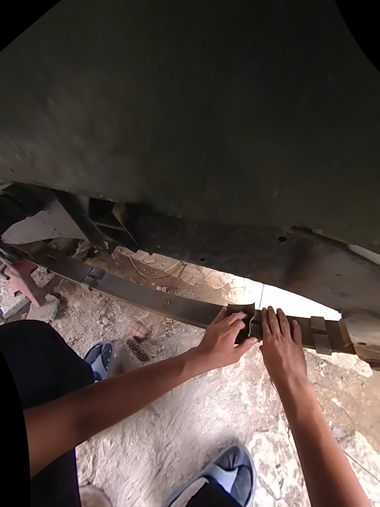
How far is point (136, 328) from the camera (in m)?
0.660
